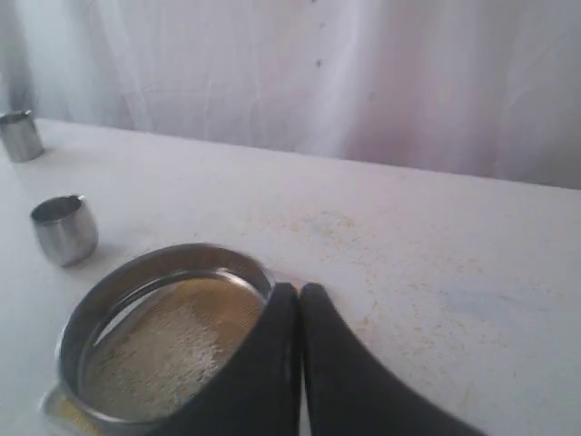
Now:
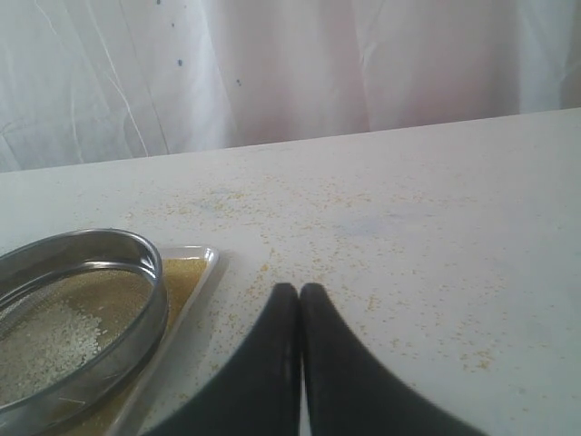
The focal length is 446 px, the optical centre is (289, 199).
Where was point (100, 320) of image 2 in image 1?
[217, 335]
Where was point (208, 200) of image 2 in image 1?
[319, 220]
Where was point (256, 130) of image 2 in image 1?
[374, 144]
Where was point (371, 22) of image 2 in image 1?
[527, 65]
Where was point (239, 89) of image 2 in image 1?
[367, 103]
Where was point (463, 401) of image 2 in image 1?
out of view
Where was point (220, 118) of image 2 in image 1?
[341, 125]
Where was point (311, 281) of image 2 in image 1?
[410, 352]
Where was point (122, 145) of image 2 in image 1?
[244, 129]
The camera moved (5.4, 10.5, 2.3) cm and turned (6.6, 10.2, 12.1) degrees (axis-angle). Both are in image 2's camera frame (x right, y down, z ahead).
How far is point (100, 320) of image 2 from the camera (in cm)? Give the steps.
In image 1: (217, 335)
Lens distortion: small
With the camera's turn undone = (217, 335) rotated by (-6.6, -10.2, -12.1) degrees = (167, 422)
Parallax in y = 422 - 320 = 102 px
Pixels from centre = 422 - 199 = 223 px
Depth = (focal length × move down - pixels from centre × move ahead) / parallax = (446 × 10.5 - 223 × 2.3) / 102 = (4683 - 512.9) / 102 = 4170.1 / 102 = 40.9 cm
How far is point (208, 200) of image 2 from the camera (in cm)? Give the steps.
In image 1: (319, 220)
Lens distortion: small
With the camera's turn undone = (319, 220) rotated by (-6.6, -10.2, -12.1) degrees = (249, 273)
Parallax in y = 273 - 200 = 73 px
Pixels from centre = 273 - 199 = 74 px
Depth = (focal length × move down - pixels from centre × move ahead) / parallax = (446 × 10.5 - 74 × 2.3) / 73 = (4683 - 170.2) / 73 = 4512.8 / 73 = 61.8 cm
